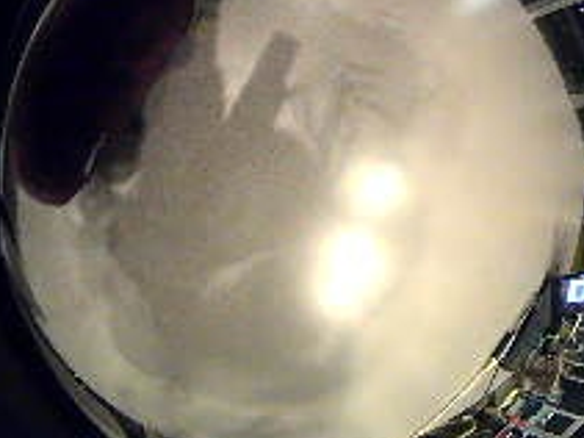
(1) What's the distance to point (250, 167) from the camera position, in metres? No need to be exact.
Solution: 0.12 m
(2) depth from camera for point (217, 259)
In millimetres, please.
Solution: 135 mm
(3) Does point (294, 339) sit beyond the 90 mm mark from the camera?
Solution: yes
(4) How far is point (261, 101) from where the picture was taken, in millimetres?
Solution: 116 mm
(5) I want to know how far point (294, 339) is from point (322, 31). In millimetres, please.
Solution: 223 mm
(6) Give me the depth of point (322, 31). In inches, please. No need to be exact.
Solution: 4 in
